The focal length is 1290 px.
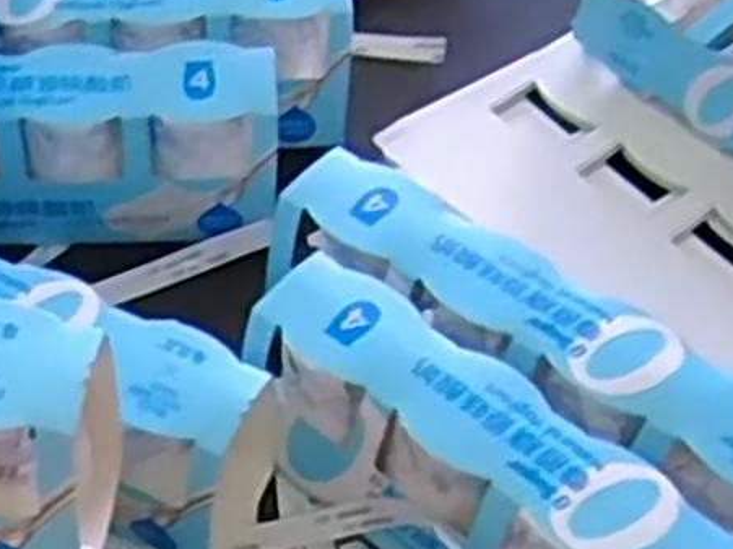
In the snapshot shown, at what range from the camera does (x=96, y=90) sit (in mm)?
637

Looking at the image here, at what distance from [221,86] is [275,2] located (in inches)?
2.64

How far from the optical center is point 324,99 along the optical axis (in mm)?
721

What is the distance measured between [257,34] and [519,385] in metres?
0.252

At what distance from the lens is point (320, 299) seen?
56.0 centimetres

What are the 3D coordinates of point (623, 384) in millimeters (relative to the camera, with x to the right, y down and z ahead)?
(105, 46, 546)

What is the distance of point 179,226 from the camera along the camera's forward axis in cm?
68.7

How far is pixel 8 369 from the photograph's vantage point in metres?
0.411

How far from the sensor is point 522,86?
770mm

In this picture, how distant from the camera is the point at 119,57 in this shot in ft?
2.128

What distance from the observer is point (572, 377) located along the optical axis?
55.1cm

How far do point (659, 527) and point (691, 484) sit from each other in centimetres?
3.9

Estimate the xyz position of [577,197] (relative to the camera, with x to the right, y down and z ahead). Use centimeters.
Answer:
(11.6, -4.3, 73.9)

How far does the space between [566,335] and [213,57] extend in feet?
0.747

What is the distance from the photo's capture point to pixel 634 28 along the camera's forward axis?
743 millimetres

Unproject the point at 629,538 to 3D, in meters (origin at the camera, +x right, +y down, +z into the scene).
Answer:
(0.100, 0.101, 0.503)
